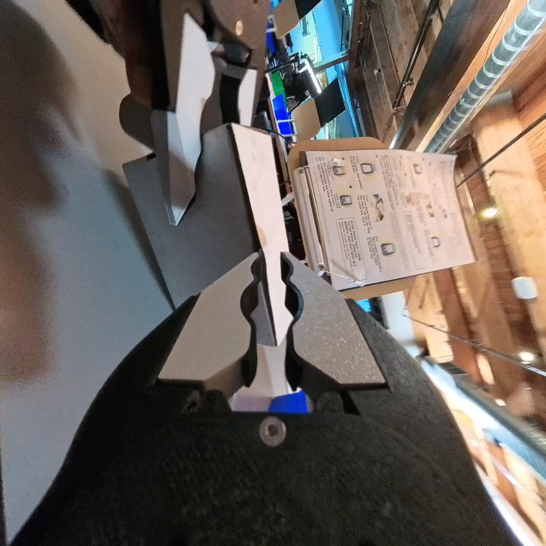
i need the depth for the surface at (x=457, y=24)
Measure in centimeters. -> The range from the camera to the surface at (x=457, y=24) is 211.5cm.
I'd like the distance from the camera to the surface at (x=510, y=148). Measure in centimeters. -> The z-distance from the camera to the surface at (x=510, y=148) is 276.0cm.
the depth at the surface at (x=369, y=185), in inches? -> In this image, the depth of the surface at (x=369, y=185) is roughly 18.9in.
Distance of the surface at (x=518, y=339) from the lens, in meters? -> In camera coordinates, the surface at (x=518, y=339) has a depth of 3.536m.
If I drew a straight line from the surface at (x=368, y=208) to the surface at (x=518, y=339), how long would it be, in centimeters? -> The actual distance between the surface at (x=368, y=208) and the surface at (x=518, y=339) is close to 485.9cm.
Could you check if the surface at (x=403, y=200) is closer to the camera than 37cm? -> No
